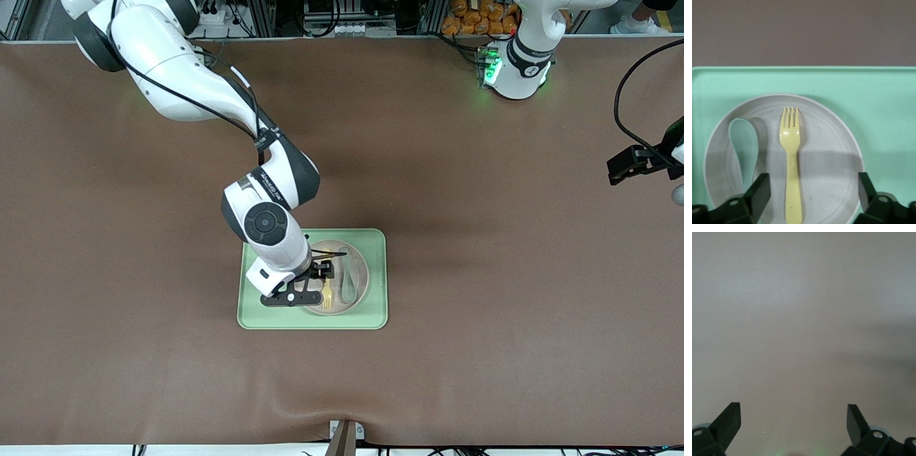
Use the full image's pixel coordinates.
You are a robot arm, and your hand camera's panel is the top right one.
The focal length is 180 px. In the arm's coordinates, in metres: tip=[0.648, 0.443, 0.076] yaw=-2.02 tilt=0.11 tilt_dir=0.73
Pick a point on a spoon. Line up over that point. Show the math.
Spoon: at (745, 144)
Where the gripper would land: (823, 153)
Gap right in the image ≈ -0.103 m
Gap up in the image ≈ 0.014 m
Image right, in the arm's axes = (cos(yaw), sin(yaw)) = (cos(-2.02), sin(-2.02)) = (-0.434, -0.901)
Image up, in the arm's axes = (-sin(yaw), cos(yaw)) = (0.901, -0.434)
Move = gap right * image right + gap up * image up = -0.103 * (-0.434, -0.901) + 0.014 * (0.901, -0.434) = (0.057, 0.087) m
Target = tip + move = (0.648, 0.443) + (0.057, 0.087) = (0.705, 0.530) m
Length of the move = sqrt(0.057^2 + 0.087^2) = 0.104 m
Lined up before the move (within 0.02 m)? 0.104 >= 0.02, so no
